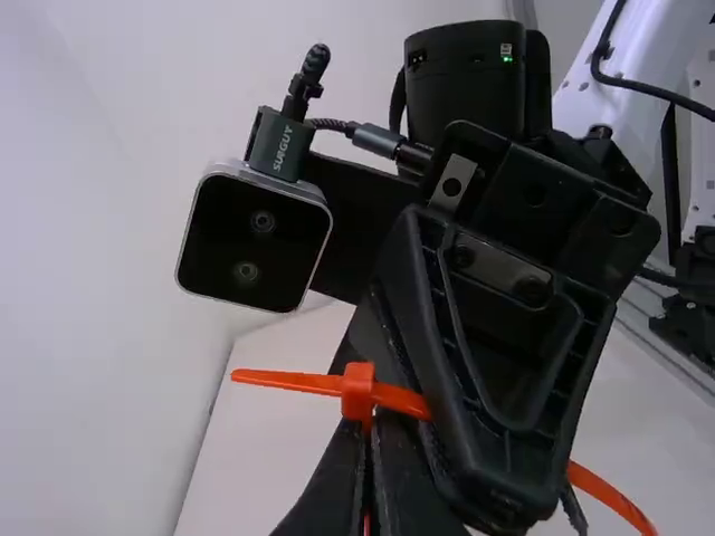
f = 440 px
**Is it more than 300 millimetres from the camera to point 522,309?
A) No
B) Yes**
A)

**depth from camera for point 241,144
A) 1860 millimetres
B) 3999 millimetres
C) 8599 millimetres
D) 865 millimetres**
D)

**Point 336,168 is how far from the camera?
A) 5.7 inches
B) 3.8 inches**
A)

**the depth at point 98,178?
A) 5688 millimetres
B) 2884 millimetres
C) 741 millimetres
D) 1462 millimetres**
C)

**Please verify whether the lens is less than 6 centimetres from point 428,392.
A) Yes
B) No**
B)

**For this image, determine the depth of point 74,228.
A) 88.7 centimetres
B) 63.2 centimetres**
B)

